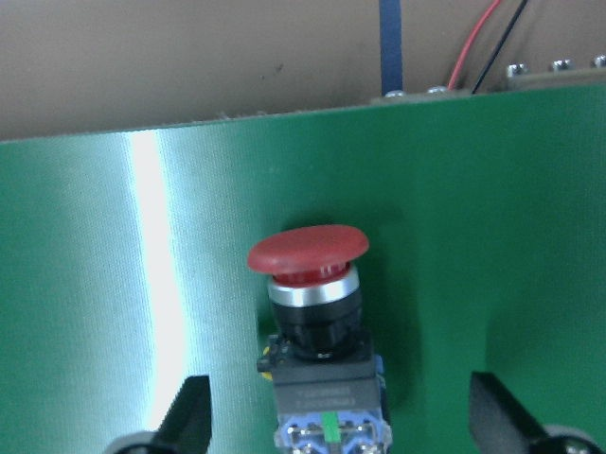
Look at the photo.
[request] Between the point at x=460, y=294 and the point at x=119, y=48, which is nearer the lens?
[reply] point at x=460, y=294
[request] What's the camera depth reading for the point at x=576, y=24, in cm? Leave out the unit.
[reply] 20.5
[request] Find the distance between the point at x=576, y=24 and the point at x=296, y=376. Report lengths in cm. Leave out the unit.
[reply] 20.3
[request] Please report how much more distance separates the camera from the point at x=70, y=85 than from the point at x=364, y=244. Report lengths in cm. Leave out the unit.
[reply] 9.2
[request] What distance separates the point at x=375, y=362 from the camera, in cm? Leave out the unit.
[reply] 14.0
